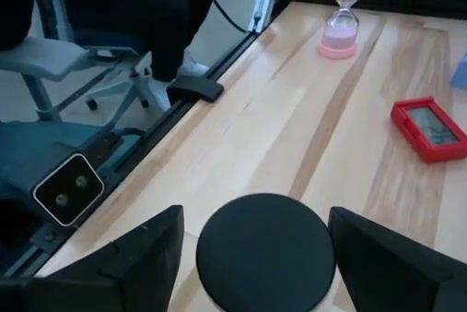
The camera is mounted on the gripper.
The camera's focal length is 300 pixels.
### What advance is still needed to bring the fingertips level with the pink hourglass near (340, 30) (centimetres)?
26.9

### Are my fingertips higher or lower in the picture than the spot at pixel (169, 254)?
higher

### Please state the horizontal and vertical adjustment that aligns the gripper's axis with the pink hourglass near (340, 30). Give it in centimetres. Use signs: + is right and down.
(11.3, -8.2)

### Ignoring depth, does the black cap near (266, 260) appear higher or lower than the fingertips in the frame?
lower

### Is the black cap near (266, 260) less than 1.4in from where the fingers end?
yes

